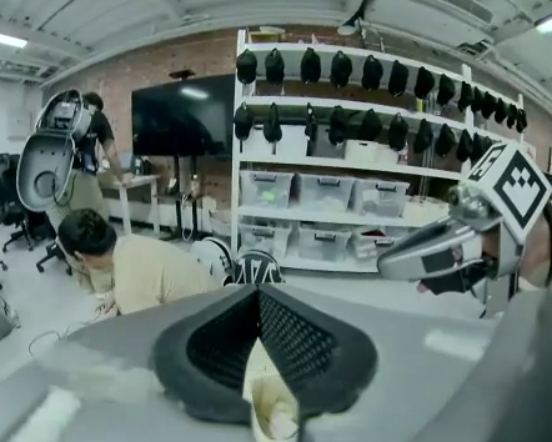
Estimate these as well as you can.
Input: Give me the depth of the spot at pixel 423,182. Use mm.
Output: 1735mm
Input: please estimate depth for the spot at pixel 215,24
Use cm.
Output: 124.6cm
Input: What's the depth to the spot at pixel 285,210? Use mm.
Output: 1487mm
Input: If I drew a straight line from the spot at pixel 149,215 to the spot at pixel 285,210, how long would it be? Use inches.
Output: 73.2in
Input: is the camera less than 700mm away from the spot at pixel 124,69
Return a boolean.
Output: False
